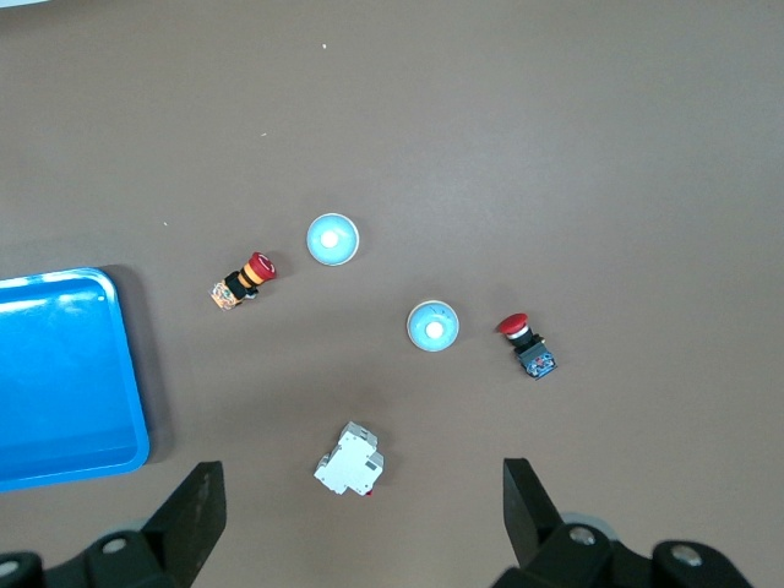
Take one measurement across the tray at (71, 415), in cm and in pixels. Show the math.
Actual size ≈ 26.2 cm
Edges: (46, 273), (76, 479)
Size in the image = √((76 - 46)² + (479 - 273)²) = 208 px
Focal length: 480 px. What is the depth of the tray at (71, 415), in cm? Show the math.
Depth = focal length · actual size / size in the image = 480 · 26.2 / 208 = 60.5 cm
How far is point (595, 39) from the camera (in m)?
0.559
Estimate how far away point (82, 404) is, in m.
0.613
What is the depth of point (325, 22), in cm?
56.1
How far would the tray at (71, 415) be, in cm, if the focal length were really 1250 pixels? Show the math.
Depth = focal length · actual size / size in the image = 1250 · 26.2 / 208 = 157.5 cm
